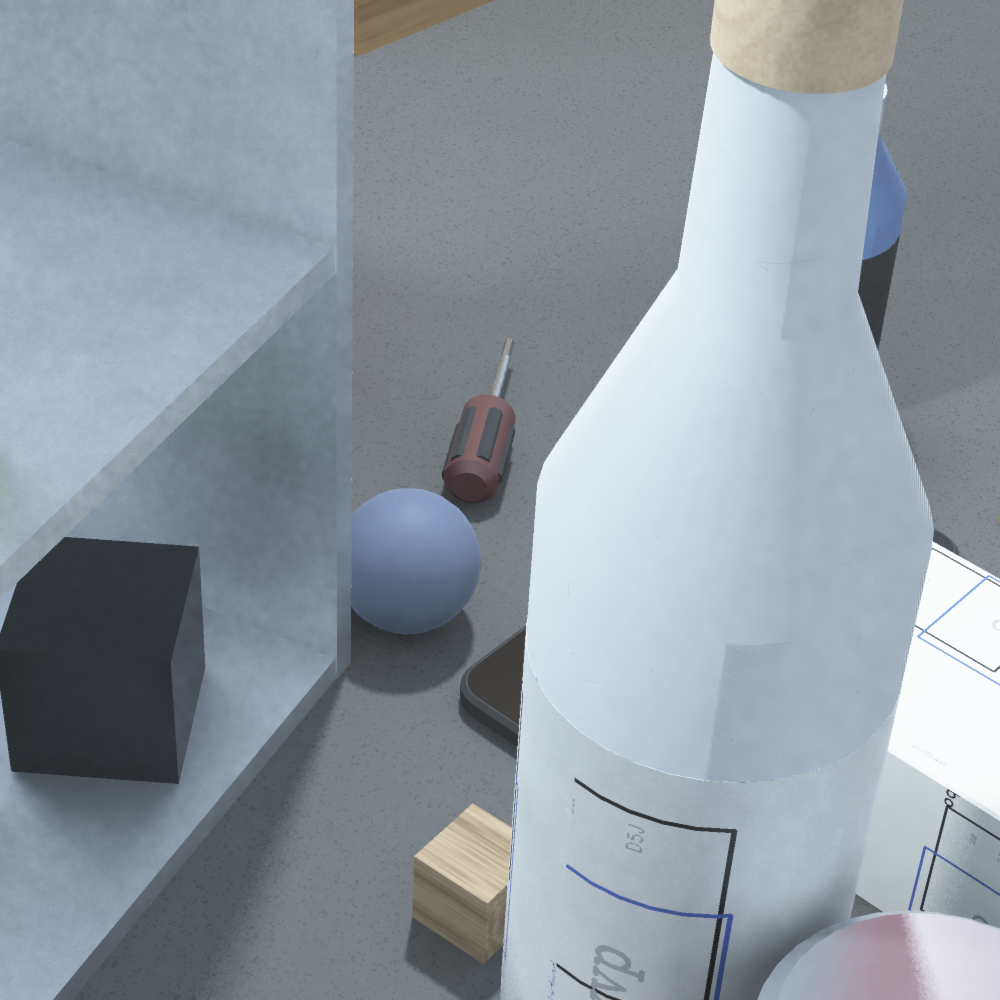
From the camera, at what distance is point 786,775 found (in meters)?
0.426

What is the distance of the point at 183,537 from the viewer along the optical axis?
650 mm

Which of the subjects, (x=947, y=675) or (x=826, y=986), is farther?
(x=947, y=675)

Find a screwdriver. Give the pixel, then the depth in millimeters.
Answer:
(482, 441), 713 millimeters

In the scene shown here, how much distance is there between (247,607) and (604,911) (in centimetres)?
22.4

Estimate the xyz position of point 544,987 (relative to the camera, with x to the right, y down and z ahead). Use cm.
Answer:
(1.0, 10.5, 48.8)

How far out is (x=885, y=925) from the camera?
452 mm

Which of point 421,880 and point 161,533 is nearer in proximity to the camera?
point 421,880

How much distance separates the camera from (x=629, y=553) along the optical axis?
0.405 meters

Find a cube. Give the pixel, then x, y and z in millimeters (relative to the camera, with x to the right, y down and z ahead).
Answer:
(465, 883), at (-9, 96, 567)

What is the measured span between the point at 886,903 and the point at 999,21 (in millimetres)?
518

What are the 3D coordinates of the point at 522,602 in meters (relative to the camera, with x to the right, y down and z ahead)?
(0.007, 0.031, 0.684)

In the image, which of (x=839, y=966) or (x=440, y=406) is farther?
(x=440, y=406)

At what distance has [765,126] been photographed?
1.191 ft

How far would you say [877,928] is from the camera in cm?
45.1

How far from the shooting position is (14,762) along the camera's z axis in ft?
1.993

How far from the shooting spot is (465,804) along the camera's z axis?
2.032 ft

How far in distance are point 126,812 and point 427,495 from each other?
12.8 cm

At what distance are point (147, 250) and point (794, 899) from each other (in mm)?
227
